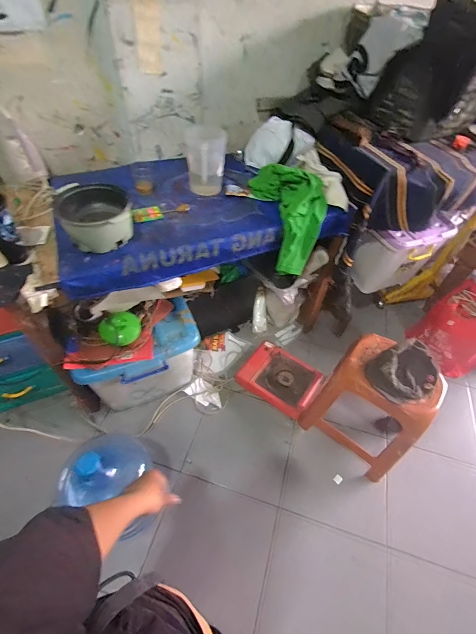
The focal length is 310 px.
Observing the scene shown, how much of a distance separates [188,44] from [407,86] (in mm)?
771

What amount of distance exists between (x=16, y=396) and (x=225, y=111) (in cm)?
143.3

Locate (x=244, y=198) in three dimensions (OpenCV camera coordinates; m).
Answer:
(0.022, -0.441, 1.148)

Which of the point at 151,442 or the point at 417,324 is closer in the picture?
the point at 151,442

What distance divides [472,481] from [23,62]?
227.4 cm

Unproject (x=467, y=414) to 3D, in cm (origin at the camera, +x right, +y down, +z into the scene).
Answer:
(112.0, 47.5, 150.7)

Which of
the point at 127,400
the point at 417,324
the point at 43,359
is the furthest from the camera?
the point at 417,324

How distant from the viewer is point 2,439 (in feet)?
4.183

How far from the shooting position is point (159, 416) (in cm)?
137.0

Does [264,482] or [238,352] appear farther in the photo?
[238,352]

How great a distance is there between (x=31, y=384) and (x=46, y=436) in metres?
0.265

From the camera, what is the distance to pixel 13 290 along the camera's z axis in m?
0.770

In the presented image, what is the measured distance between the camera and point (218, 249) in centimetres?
98.6

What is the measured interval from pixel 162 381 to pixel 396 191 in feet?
3.769

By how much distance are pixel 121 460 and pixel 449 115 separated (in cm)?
163.7

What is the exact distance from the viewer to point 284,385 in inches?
57.18

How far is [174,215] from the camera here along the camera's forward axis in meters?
1.031

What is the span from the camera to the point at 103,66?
1.008 metres

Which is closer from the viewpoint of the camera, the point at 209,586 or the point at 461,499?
the point at 209,586

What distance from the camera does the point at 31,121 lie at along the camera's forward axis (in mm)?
1047

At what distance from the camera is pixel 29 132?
1068 millimetres

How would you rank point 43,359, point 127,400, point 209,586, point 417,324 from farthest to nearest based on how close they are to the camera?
1. point 417,324
2. point 127,400
3. point 43,359
4. point 209,586

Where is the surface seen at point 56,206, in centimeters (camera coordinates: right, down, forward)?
(-51.6, -31.5, 88.0)
